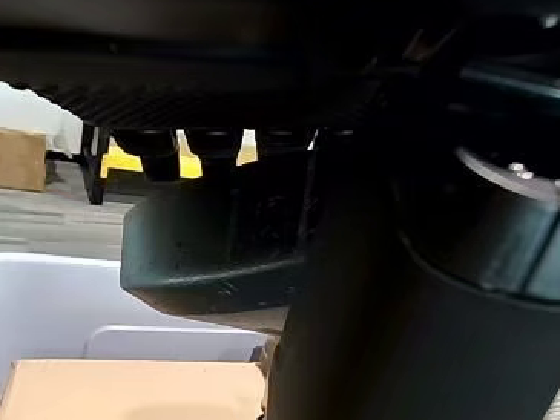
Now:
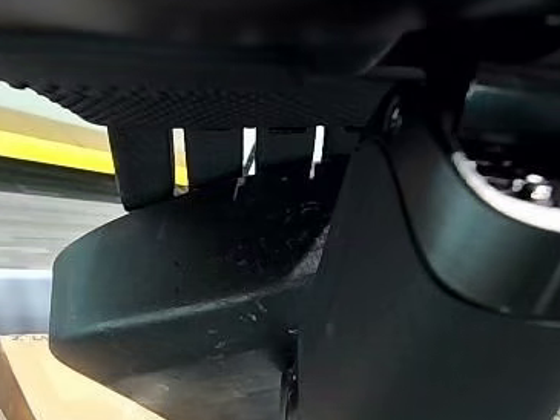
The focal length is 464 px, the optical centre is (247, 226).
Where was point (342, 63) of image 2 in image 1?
on the gripper
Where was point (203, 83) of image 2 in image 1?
on the gripper
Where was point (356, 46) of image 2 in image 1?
on the gripper
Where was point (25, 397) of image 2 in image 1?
hidden
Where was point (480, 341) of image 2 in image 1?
on the gripper
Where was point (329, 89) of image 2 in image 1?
on the gripper
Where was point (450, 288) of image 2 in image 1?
on the gripper
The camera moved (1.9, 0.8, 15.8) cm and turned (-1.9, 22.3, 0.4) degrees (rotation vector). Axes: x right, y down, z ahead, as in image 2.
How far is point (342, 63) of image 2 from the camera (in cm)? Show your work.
In image 1: it moves with the camera, so can't triangulate
Depth ≈ 5.9 cm
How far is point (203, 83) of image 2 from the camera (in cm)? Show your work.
In image 1: it moves with the camera, so can't triangulate
Depth ≈ 6.2 cm
